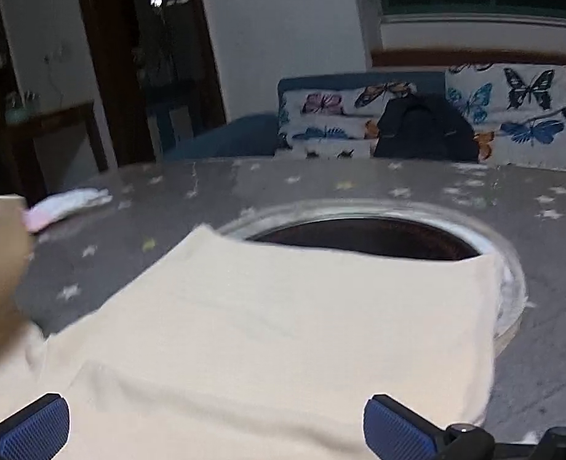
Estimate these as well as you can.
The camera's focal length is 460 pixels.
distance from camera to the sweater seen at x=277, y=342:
28.2 cm.
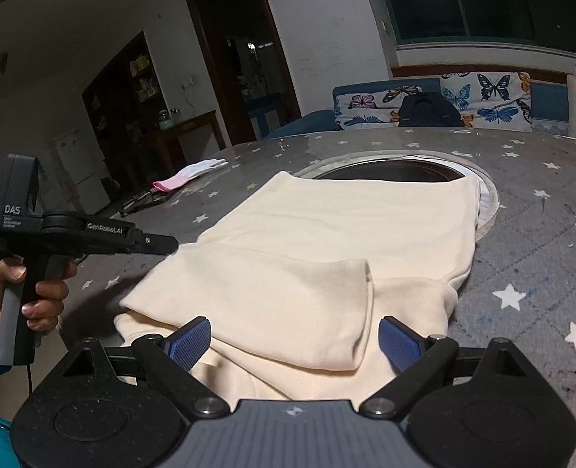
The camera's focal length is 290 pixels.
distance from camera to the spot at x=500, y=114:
122.7 cm.
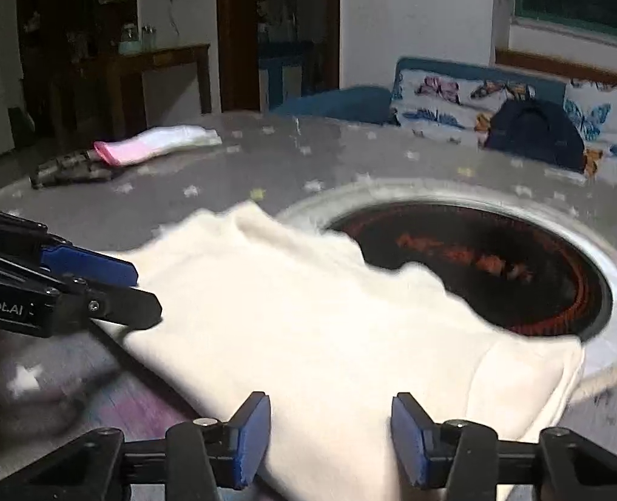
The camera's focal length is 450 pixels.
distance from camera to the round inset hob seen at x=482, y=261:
32.8 cm.
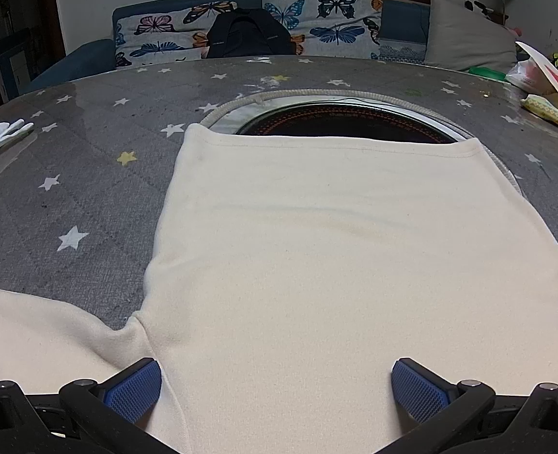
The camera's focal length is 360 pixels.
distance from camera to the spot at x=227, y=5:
148.6 cm.
